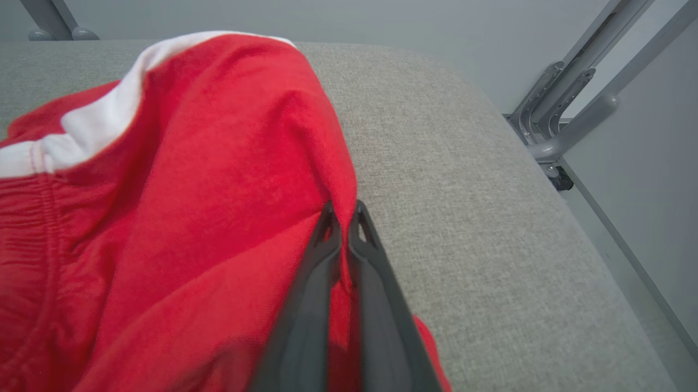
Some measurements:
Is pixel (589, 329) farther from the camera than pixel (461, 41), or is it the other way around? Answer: pixel (461, 41)
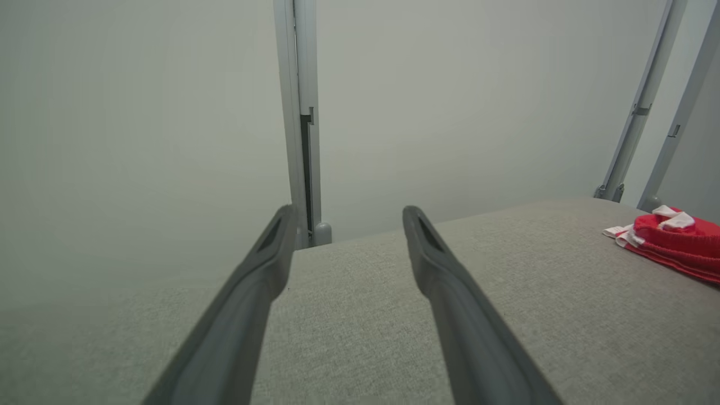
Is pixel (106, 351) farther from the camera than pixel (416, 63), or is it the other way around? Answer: pixel (416, 63)
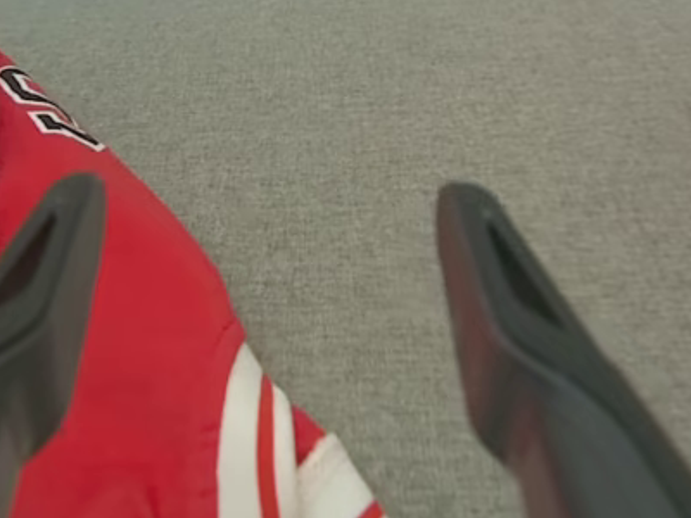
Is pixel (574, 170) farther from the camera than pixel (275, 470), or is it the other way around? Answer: pixel (574, 170)
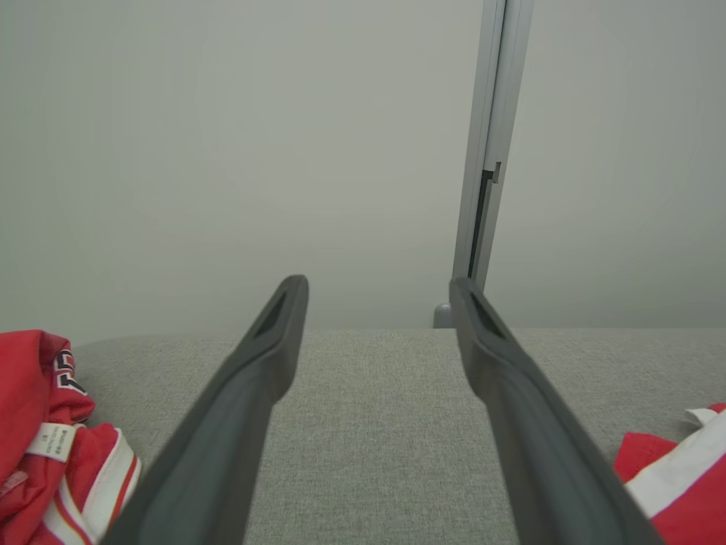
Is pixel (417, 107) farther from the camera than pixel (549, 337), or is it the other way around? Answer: pixel (417, 107)
